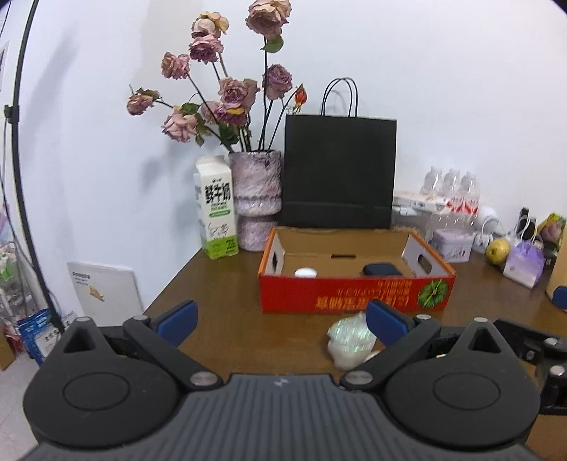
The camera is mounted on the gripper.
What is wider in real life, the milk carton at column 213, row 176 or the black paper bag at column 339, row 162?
the black paper bag

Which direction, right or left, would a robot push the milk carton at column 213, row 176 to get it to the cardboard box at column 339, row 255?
right

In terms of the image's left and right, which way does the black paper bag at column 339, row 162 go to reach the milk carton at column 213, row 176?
left

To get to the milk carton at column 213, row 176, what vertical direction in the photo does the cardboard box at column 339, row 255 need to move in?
up

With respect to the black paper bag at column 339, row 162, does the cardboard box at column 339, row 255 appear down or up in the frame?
down

